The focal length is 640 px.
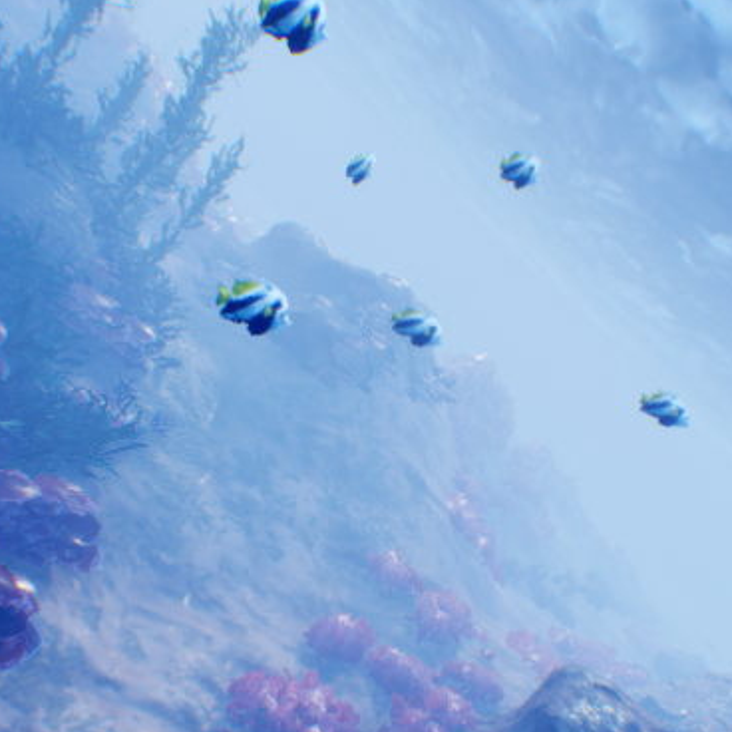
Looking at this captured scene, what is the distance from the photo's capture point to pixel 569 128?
24740 mm

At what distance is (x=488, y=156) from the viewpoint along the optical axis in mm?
38344

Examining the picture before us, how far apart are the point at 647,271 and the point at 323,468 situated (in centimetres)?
2203

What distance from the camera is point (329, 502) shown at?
1596 centimetres

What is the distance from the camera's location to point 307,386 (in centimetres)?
1848

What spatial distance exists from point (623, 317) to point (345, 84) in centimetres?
3181

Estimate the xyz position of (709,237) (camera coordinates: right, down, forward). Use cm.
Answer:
(1160, -413, 2249)

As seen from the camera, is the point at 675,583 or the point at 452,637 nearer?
the point at 452,637

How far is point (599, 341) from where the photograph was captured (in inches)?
2522

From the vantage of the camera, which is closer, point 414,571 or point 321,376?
point 414,571

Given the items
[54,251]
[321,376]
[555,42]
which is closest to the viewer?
[54,251]

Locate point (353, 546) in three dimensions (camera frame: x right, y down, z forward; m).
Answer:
(-0.33, 4.54, 15.29)

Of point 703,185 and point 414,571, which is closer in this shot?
point 414,571

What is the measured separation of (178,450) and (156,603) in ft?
12.4

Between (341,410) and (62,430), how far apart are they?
865 cm

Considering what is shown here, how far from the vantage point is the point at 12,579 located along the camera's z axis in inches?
254

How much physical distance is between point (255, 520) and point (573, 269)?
121ft

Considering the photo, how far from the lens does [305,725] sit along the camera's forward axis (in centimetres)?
924

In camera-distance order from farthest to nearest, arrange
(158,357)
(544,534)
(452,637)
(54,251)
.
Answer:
(544,534)
(158,357)
(452,637)
(54,251)

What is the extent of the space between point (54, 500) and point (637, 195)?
23.0 metres

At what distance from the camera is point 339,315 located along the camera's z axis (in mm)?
19835

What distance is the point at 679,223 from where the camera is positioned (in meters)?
23.6

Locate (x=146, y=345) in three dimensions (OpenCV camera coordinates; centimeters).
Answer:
(-491, -36, 1434)
